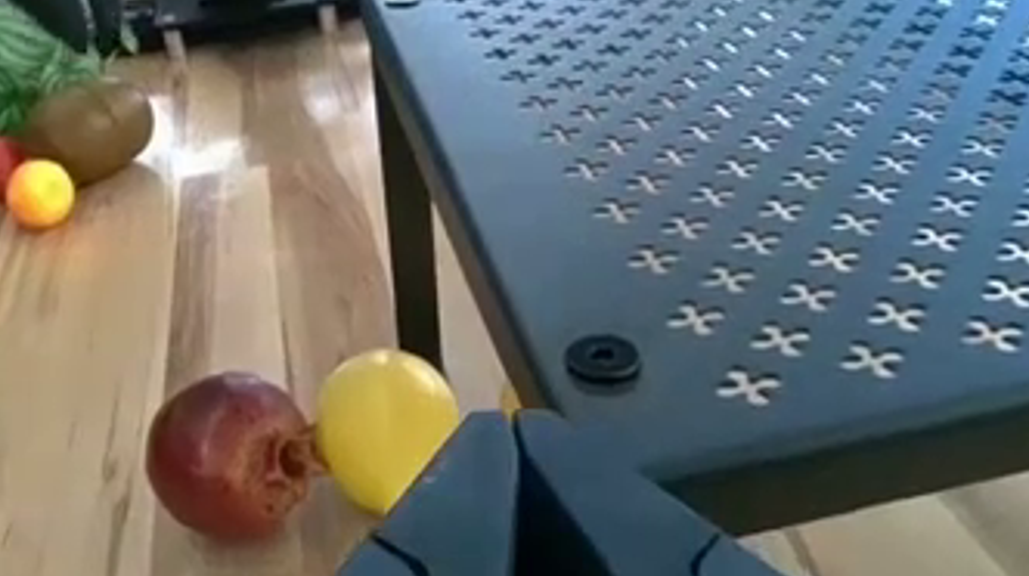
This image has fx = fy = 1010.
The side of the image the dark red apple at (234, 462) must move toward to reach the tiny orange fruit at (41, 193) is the left.
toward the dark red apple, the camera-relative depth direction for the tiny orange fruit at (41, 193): closer
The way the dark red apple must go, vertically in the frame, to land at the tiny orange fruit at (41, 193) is up.
